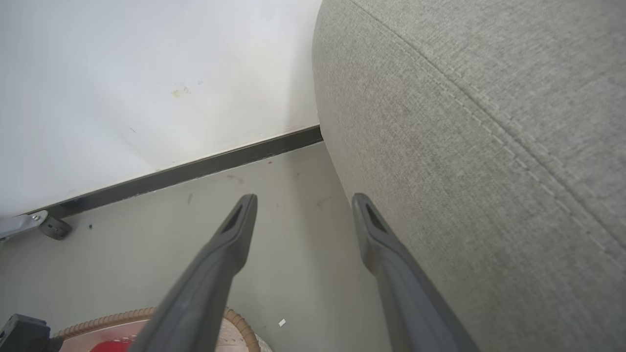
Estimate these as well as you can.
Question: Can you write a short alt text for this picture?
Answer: A two-fingered gripper reaches down toward a floor between a wall and a large fabric-covered piece of furniture.

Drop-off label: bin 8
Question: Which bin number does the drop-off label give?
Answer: The drop-off label gives bin 8.

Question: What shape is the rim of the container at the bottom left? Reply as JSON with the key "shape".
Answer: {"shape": "curved"}

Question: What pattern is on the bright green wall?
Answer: The wall is white and plain, with a few marks.

Question: Check if the caster at (x=48, y=228) is closer to camera than the seat at (x=489, y=121). Answer yes or no.
Answer: no

